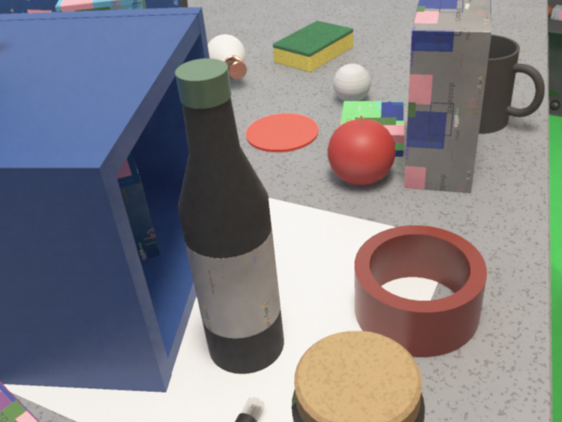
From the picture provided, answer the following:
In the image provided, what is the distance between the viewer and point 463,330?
463mm

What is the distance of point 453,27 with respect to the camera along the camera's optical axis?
544 millimetres

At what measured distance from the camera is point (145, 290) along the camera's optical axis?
417mm

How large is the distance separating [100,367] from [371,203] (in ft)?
1.01

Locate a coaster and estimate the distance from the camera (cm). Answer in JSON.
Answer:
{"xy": [282, 133], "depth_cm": 75.0}

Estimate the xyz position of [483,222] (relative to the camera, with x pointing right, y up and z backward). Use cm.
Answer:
(19.2, -1.1, -59.2)

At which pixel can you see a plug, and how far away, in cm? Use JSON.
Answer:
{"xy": [247, 420], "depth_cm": 42.1}

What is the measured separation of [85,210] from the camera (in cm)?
36.5

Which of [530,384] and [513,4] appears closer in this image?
[530,384]

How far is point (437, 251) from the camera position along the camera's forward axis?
0.51 m

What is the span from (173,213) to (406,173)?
9.31 inches

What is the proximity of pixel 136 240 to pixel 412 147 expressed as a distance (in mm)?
278

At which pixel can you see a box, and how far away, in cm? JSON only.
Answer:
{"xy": [446, 91], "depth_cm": 57.2}

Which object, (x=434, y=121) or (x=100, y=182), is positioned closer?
(x=100, y=182)

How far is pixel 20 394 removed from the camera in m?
0.47

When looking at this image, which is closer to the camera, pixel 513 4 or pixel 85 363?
pixel 85 363

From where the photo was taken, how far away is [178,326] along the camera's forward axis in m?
0.49

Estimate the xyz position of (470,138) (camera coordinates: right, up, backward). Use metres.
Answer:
(0.180, 0.069, -0.594)

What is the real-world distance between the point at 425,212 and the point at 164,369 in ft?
0.97

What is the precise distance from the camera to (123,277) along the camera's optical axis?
394 mm
